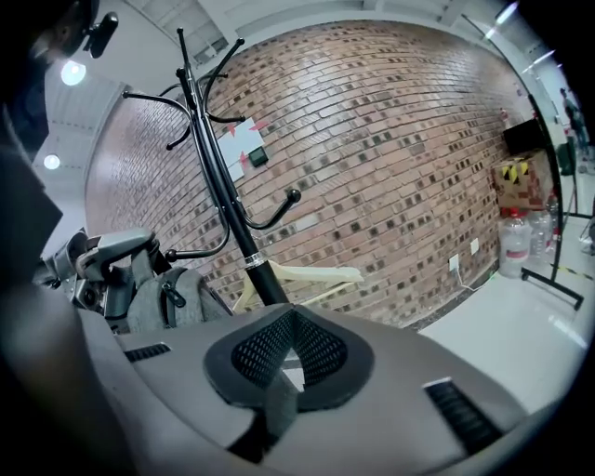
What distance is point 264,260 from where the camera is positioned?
0.881 ft

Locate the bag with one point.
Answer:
[164,298]

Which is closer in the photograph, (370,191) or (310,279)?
(310,279)

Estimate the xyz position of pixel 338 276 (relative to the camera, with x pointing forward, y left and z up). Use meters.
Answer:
(0.325, -0.099, -0.097)

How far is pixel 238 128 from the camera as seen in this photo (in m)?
0.66

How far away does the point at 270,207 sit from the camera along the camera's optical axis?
710 mm

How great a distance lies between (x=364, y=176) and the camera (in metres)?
0.62

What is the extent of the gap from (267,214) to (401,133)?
33.38 inches

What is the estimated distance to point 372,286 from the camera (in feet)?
2.31

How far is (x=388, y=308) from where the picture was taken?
0.71 meters

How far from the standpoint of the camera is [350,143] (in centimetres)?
60.1

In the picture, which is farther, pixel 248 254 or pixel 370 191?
pixel 370 191

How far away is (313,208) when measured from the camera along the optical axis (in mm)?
681

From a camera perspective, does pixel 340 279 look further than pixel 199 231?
No

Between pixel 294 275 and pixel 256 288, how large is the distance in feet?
0.32

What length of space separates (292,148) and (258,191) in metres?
0.28

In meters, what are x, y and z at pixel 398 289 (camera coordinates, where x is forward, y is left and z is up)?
(0.685, -0.582, -0.308)

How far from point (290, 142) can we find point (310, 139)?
100mm
